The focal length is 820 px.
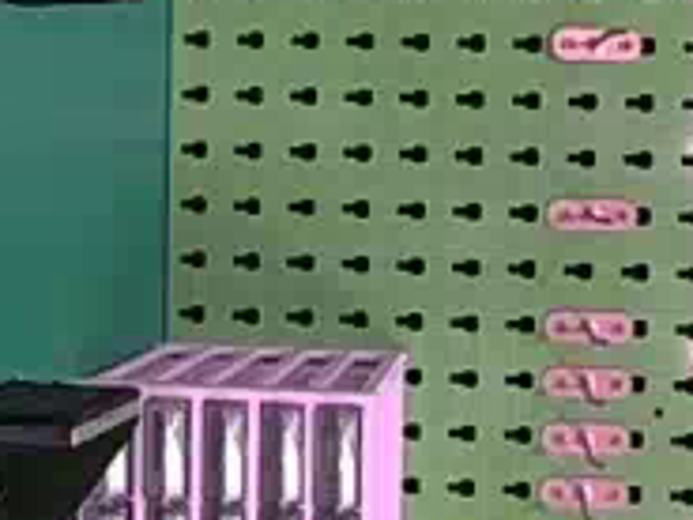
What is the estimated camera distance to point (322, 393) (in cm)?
60.7

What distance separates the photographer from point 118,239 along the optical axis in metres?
0.69

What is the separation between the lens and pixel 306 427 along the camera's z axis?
59.9 centimetres

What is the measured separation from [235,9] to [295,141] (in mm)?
130

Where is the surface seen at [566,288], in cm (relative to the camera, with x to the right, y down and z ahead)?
(19.5, 2.5, 70.3)

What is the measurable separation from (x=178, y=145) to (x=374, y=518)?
368 mm

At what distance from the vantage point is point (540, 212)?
69.8cm

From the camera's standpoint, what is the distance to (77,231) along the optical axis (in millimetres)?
625

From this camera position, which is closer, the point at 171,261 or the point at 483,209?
the point at 483,209

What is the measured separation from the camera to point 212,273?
30.26 inches

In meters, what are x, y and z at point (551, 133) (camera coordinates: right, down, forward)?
(0.181, -0.111, 0.691)

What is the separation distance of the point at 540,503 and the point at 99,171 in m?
0.46

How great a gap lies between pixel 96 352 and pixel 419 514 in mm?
313

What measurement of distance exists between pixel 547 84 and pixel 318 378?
0.31 meters

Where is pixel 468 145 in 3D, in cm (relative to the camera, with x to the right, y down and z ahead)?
(10.9, -10.1, 70.7)

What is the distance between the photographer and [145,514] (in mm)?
634

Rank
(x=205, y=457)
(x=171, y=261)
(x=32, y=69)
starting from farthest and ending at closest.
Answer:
(x=171, y=261), (x=205, y=457), (x=32, y=69)

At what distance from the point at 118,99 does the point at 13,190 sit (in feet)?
0.49

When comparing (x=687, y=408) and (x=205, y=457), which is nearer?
(x=205, y=457)

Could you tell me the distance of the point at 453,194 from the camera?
2.346 ft

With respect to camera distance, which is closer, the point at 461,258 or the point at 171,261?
the point at 461,258

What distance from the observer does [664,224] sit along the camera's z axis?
0.68 metres

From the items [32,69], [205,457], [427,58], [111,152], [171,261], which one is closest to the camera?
[32,69]
